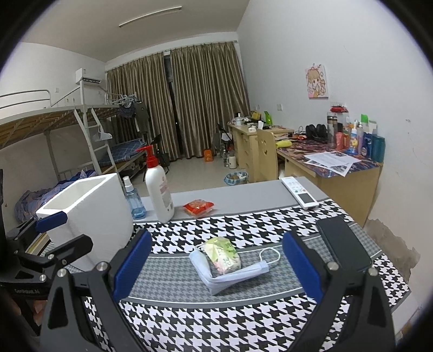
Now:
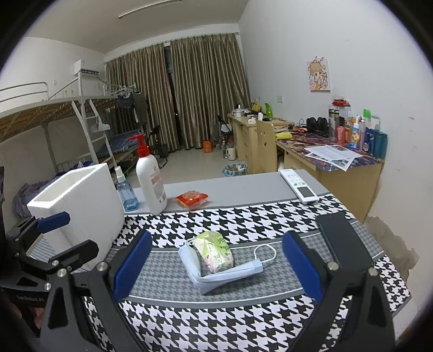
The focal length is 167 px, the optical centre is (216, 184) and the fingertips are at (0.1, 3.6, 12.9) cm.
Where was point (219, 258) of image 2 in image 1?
[228, 261]
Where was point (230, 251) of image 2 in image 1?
[237, 255]
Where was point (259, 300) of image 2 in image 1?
[266, 298]
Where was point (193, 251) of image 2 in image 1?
[203, 255]
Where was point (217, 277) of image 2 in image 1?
[228, 277]
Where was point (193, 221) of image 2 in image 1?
[201, 228]
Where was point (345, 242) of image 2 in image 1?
[344, 243]
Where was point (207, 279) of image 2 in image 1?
[219, 280]
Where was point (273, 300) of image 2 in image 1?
[279, 298]
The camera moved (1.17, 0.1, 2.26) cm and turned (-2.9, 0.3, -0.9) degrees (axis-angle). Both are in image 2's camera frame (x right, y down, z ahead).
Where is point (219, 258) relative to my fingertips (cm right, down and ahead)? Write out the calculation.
Same point in image 1: (228, 261)
Lens distortion: small
Corrected for the turn = (228, 261) rotated by (2.9, -0.3, 0.9) degrees = (226, 251)
Parallax in x = 226 - 219 = 7 px, too small to triangulate
Estimated depth ~ 23.3 cm
Right of the camera ~ 0.4 cm
Down from the camera ~ 11.1 cm
From the fingertips = (right, down, depth) - fingertips = (0.4, 11.1, 23.3) - (0.1, 3.6, 12.9) = (0.3, 7.5, 10.4) cm
Is that point where the fingertips would close? no
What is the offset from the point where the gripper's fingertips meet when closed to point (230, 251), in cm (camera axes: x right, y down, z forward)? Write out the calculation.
Same point in image 1: (237, 255)
Lens distortion: small
Corrected for the turn = (237, 255) rotated by (2.9, -0.3, 0.9) degrees = (235, 245)
Parallax in y = 245 - 251 = -6 px, too small to triangulate
Estimated depth ~ 25.4 cm
Right of the camera ~ 2.2 cm
Down from the camera ~ 10.8 cm
From the fingertips = (right, down, depth) - fingertips = (2.2, 10.8, 25.4) - (0.1, 3.6, 12.9) = (2.1, 7.2, 12.5) cm
Is that point where the fingertips would close? no
